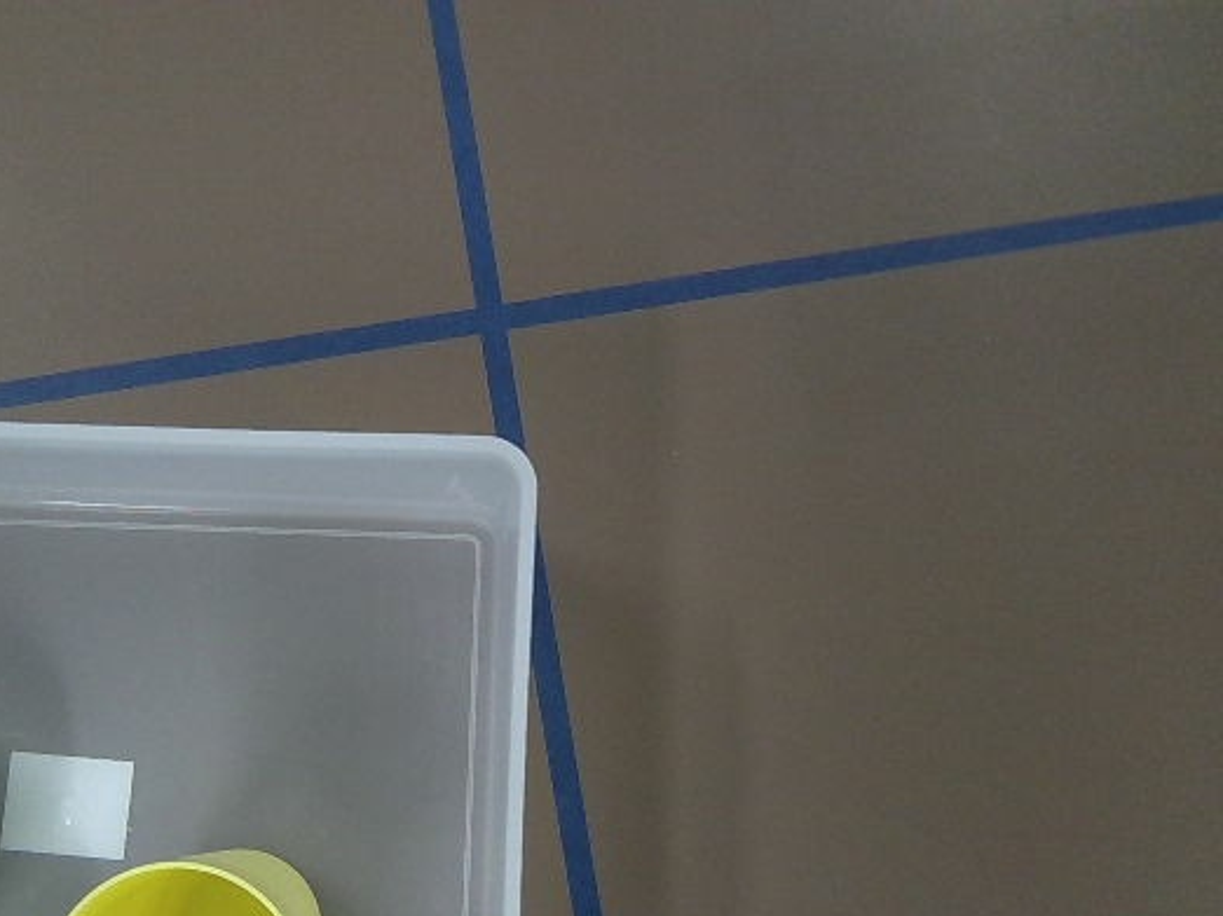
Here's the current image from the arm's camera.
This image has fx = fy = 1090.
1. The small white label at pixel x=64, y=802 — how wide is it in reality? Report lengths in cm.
The small white label at pixel x=64, y=802 is roughly 4.4 cm across.
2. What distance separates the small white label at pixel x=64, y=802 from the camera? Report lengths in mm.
The distance from the camera to the small white label at pixel x=64, y=802 is 396 mm.
